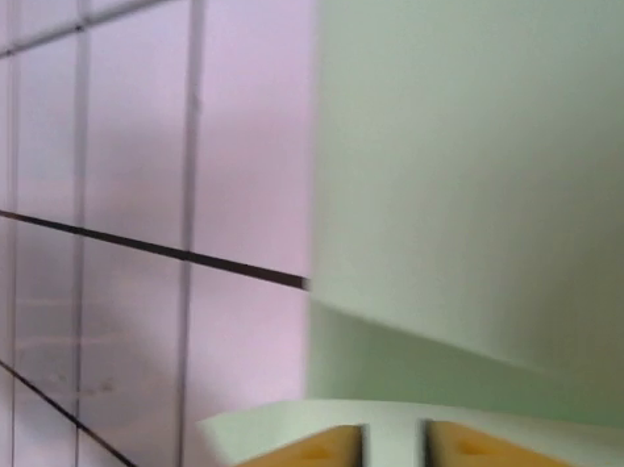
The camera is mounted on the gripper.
In the photo, the pale green paper at [529, 92] is found to the right of the gripper.
The forward distance from the fingertips along the tool axis to the pale green paper at [529, 92] is 4.9 cm.
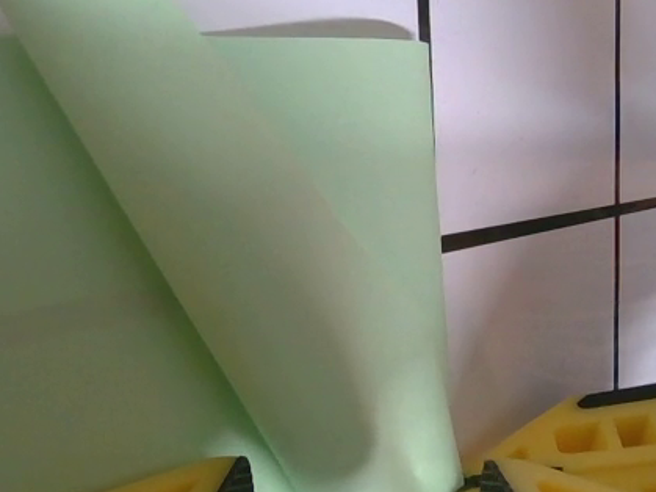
The forward distance from the fingertips along the tool axis to the pale green paper at [323, 339] is 2.2 cm.
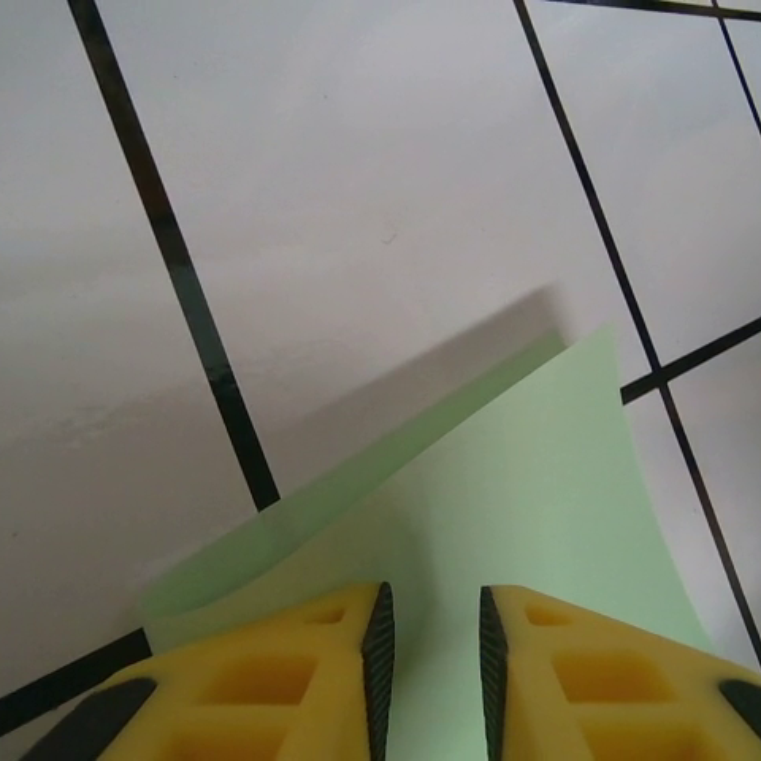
The forward distance from the fingertips along the tool axis to the pale green paper at [530, 498] is 2.9 cm.
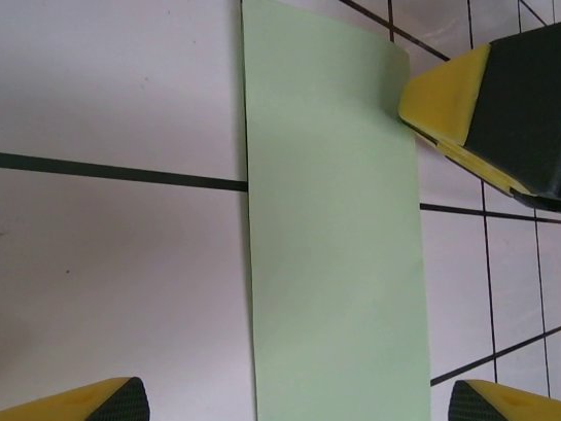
The forward distance from the fingertips along the tool axis to the pale green paper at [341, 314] is 8.3 cm.
